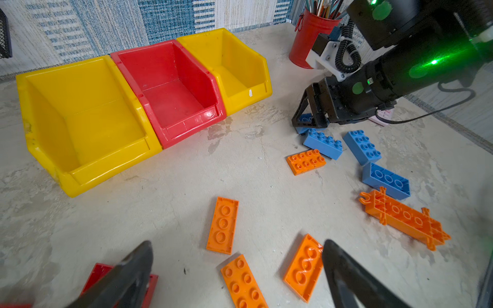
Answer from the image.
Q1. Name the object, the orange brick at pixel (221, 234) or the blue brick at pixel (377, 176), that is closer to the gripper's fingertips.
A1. The orange brick

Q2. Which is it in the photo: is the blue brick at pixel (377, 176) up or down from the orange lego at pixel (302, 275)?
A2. Up

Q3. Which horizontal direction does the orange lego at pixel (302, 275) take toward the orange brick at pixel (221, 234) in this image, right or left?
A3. Left

